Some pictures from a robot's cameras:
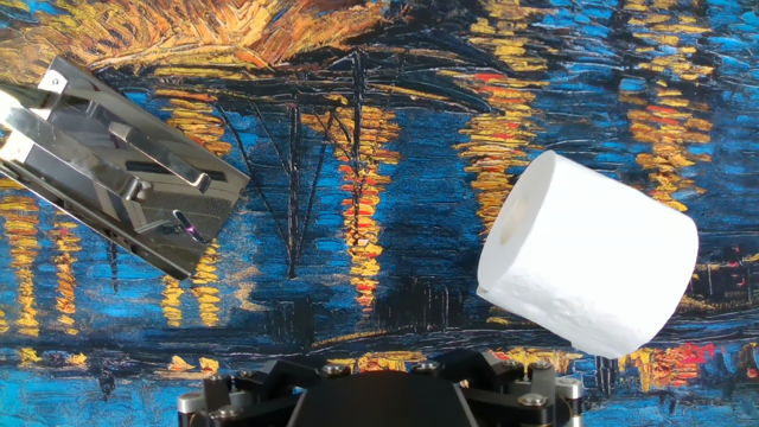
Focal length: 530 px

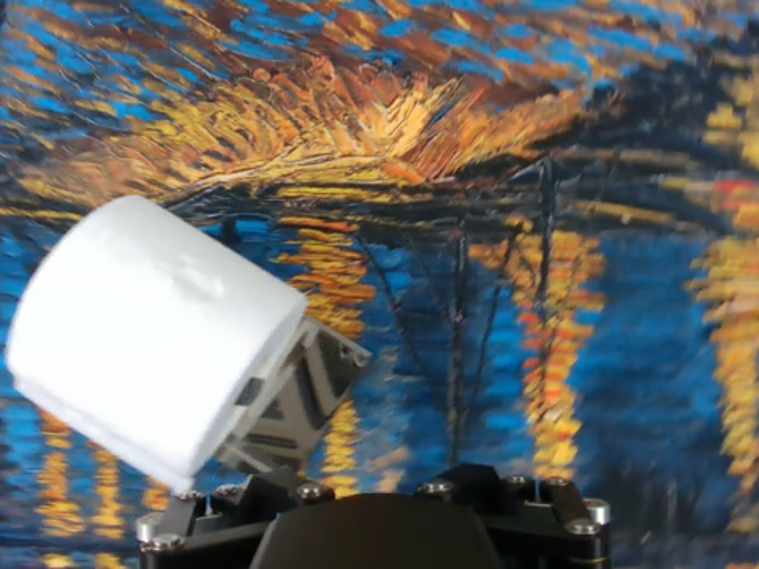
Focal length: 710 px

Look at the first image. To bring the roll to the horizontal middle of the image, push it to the left.
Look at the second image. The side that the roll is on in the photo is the left.
